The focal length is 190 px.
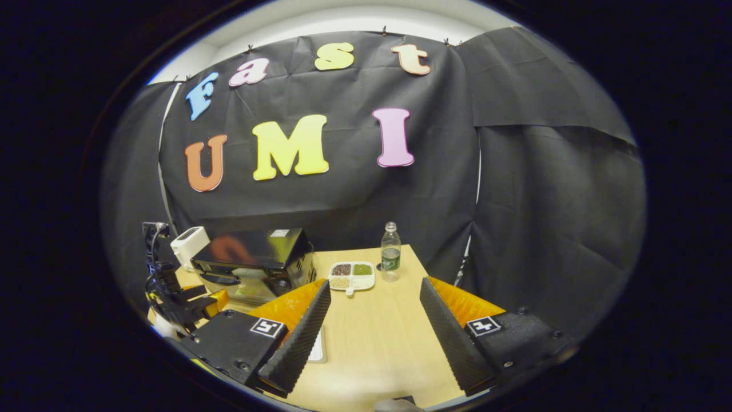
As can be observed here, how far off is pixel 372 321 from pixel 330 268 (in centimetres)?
28.3

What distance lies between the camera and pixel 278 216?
73.2 centimetres

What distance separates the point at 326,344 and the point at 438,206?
0.748m

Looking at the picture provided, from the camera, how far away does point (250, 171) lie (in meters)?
0.663

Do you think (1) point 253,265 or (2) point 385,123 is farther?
(2) point 385,123

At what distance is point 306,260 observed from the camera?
527mm

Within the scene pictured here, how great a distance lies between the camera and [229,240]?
1.487 feet

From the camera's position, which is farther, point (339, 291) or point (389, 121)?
point (389, 121)

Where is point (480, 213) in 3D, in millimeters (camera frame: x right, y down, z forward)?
(552, 23, 789)

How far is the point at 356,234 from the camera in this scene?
2.619ft

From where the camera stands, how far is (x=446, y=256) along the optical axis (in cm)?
90.1

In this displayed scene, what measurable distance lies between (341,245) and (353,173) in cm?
36.2

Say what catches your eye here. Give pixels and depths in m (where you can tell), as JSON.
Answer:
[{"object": "plastic water bottle", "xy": [390, 252]}, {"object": "flat white card", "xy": [317, 349]}, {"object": "oven", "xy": [254, 257], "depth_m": 0.371}, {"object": "round wooden table", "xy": [372, 343], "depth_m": 0.313}]

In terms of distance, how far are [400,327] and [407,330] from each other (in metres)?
0.021

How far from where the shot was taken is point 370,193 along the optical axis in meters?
0.752

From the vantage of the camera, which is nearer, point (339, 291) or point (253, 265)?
point (253, 265)

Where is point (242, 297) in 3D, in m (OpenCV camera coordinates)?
(-0.370, 0.292, 0.384)

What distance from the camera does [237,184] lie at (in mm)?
643
